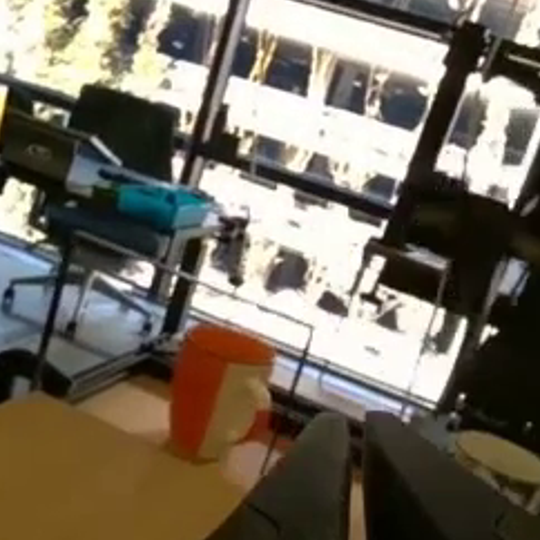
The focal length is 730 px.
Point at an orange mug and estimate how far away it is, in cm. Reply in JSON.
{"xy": [219, 407], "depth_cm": 62.2}
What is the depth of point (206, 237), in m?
2.313
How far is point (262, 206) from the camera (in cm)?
351.4
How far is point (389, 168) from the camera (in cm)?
337.5
